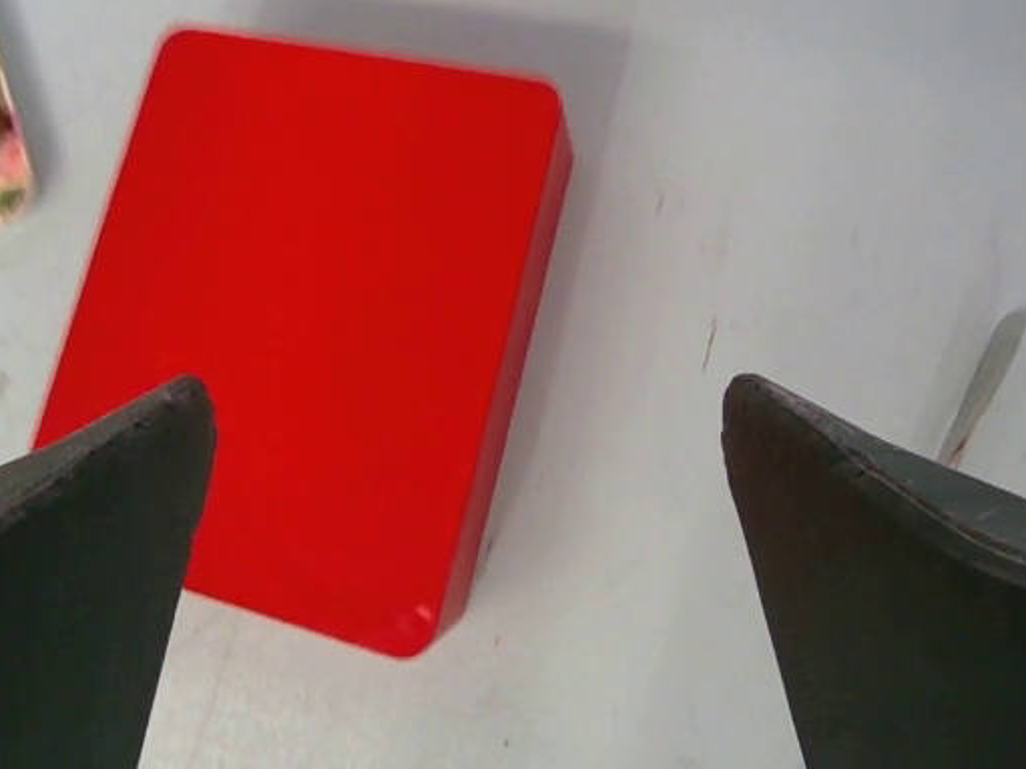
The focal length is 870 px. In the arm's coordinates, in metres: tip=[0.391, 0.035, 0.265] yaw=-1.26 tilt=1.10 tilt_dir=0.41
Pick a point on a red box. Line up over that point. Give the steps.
Red box: at (320, 266)
Spot straight below the gripper: (582, 442)
Gap right in the image ≈ -0.104 m
Gap up in the image ≈ 0.072 m
Image right, in the arm's axes = (cos(yaw), sin(yaw)) = (cos(-1.26), sin(-1.26)) = (0.306, -0.952)
Image up, in the arm's axes = (-sin(yaw), cos(yaw)) = (0.952, 0.306)
Move = gap right × image right + gap up × image up = -0.104 × (0.306, -0.952) + 0.072 × (0.952, 0.306) = (0.037, 0.121) m
Goal = tip + move = (0.391, 0.035) + (0.037, 0.121) = (0.428, 0.156) m
Distance to move = √(0.037² + 0.121²) = 0.127 m
Already lined up (within 0.02 m)? 0.127 ≥ 0.02, so no
